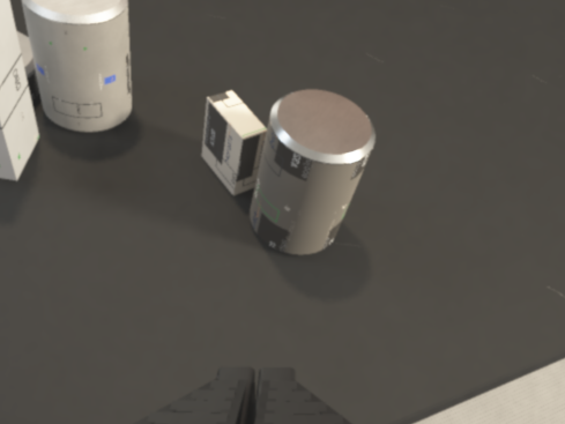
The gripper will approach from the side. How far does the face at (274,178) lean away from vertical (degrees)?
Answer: 0 degrees
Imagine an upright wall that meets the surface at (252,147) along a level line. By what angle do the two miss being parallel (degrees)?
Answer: 0 degrees
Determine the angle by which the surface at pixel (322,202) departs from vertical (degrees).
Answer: 0 degrees
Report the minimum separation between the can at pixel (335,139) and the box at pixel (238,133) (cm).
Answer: 1.0 cm
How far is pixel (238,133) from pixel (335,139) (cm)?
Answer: 8.7 cm
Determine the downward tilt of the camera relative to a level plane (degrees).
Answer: 48 degrees
